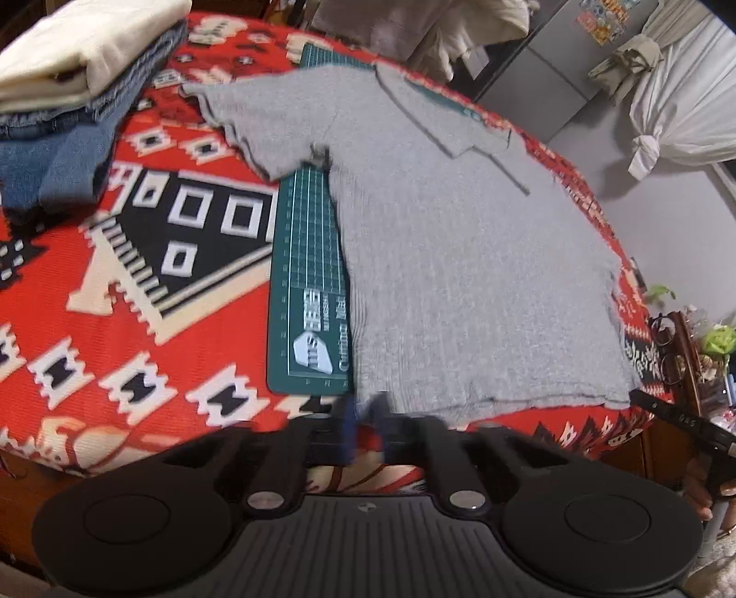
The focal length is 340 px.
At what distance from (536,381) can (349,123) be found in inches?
10.70

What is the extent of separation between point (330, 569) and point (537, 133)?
2061mm

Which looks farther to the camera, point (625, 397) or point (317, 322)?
point (625, 397)

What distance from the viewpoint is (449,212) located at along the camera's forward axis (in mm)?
279

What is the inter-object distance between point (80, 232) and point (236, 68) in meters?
0.24

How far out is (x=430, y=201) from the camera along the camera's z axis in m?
0.27

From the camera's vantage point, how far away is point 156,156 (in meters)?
0.18

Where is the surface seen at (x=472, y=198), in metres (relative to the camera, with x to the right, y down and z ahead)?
(0.103, -0.121, 0.311)

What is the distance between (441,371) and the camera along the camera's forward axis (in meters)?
0.20

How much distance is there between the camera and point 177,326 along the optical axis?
14.6 centimetres

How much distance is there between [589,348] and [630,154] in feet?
4.60

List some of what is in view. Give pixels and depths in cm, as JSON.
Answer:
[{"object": "grey short-sleeved collared shirt", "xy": [459, 257], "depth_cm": 25.7}, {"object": "green cutting mat", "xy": [308, 285], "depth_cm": 18.9}]

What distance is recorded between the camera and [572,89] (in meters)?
1.21

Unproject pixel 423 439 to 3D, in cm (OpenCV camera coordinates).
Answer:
(1.6, 3.4, 9.2)

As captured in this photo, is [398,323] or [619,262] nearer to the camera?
[398,323]

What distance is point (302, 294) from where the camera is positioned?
18.4cm

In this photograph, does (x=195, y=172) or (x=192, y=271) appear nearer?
(x=192, y=271)

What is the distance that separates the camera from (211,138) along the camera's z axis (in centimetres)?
20.5
